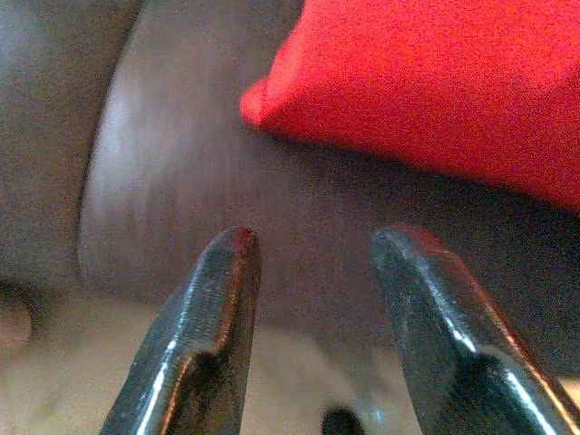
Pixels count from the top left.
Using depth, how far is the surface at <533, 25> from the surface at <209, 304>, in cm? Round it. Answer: 19
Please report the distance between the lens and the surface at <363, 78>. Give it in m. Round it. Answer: 0.19
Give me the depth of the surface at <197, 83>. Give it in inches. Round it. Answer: 12
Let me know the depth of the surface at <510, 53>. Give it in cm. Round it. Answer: 17
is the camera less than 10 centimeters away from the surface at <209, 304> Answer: yes
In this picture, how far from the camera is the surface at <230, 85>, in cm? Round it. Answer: 29
